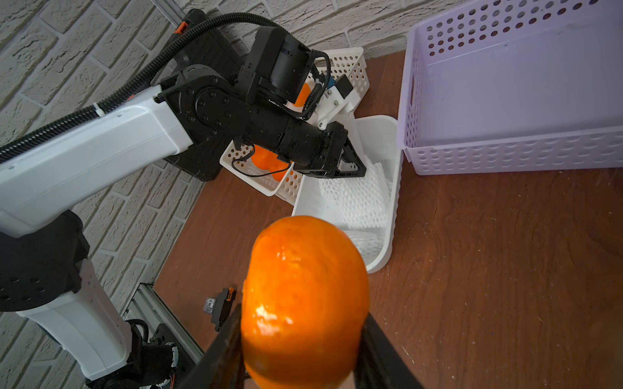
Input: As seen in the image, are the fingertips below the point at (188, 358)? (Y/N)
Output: N
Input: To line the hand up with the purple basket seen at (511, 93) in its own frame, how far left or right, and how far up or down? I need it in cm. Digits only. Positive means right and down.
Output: [+31, -6]
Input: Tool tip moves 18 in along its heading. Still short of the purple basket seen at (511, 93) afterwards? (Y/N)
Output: N
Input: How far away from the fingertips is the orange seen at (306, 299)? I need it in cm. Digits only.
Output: 4
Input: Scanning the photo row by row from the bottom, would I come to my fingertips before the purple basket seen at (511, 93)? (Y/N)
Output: Y
